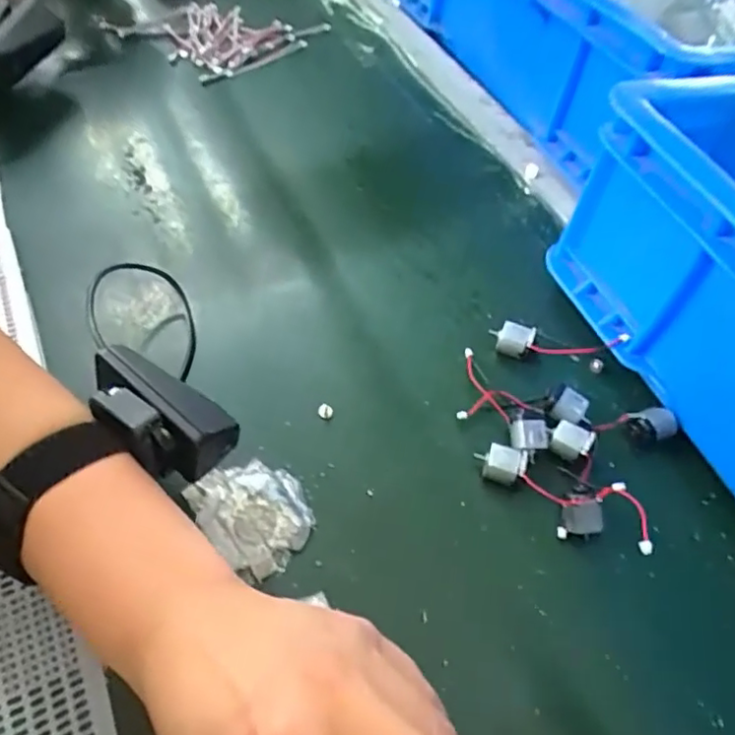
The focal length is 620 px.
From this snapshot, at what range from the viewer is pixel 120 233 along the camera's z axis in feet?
1.37

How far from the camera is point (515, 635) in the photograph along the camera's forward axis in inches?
11.42

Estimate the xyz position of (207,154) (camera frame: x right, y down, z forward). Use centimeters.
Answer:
(-15.1, -20.2, 58.3)

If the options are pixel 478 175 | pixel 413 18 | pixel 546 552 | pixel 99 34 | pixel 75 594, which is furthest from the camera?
pixel 413 18

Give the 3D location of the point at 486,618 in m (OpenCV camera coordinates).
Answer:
(0.057, 0.120, 0.294)

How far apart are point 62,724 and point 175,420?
133mm

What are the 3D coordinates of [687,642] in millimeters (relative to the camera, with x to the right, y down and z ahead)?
(154, 133, 297)

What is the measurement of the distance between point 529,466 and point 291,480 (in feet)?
0.42

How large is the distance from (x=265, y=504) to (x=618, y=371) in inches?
8.67

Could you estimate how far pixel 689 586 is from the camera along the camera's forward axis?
1.021 feet

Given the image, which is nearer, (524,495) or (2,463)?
(2,463)

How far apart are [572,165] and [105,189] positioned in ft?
1.13

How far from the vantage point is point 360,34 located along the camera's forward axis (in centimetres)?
64.6

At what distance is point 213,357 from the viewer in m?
0.41

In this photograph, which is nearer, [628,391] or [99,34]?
[628,391]

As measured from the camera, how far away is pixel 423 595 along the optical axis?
29.9 centimetres

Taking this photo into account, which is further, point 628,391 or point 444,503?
point 628,391

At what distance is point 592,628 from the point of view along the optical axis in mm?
296

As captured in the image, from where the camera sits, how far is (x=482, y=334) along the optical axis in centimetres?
38.9

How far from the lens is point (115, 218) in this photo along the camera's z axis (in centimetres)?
43.2

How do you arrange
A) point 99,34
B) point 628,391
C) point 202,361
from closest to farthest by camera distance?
1. point 628,391
2. point 202,361
3. point 99,34

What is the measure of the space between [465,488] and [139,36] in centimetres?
53.1

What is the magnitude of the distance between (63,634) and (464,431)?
222mm
